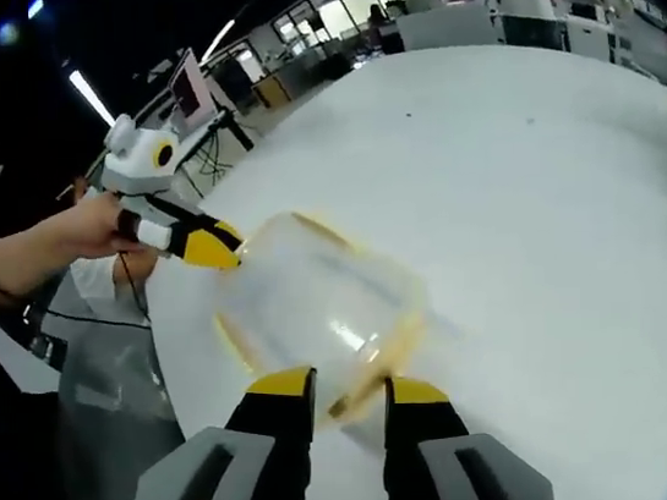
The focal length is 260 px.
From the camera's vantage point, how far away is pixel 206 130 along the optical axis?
0.623m

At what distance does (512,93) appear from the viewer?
0.314m

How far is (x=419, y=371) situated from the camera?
165mm

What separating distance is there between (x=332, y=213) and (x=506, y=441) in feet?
0.978

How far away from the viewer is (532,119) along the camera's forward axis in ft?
0.835

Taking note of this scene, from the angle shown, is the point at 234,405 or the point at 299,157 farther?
the point at 299,157

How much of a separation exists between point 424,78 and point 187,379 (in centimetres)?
74.5

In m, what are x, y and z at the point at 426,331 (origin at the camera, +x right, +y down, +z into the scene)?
(0.070, 0.062, 0.180)

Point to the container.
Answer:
(318, 300)

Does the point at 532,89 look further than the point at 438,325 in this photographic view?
Yes

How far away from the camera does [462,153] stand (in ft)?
0.913

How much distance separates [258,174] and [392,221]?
1.269 feet

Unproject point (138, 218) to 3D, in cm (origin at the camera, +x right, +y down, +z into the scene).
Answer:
(-17.0, -3.0, 17.9)

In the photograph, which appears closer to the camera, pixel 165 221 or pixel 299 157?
pixel 165 221

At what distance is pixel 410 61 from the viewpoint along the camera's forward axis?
655mm

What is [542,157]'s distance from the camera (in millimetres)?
214

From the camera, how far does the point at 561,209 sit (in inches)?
6.74

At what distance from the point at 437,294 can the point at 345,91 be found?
2.341 feet
